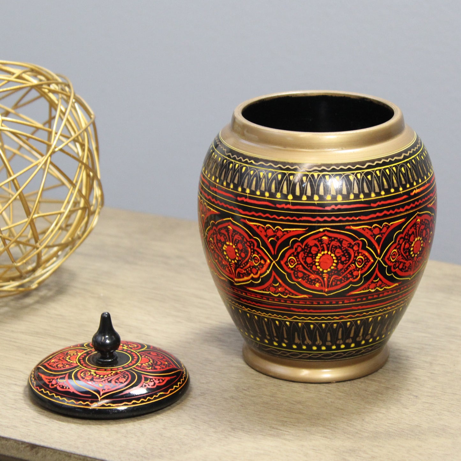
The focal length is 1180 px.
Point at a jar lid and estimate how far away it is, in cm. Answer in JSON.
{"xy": [107, 377], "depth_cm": 62.8}
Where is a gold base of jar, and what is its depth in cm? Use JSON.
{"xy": [315, 366], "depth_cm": 66.7}
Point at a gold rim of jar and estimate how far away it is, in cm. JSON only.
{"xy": [318, 140], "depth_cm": 61.2}
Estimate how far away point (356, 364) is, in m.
0.673
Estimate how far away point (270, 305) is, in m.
0.637
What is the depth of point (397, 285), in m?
0.636
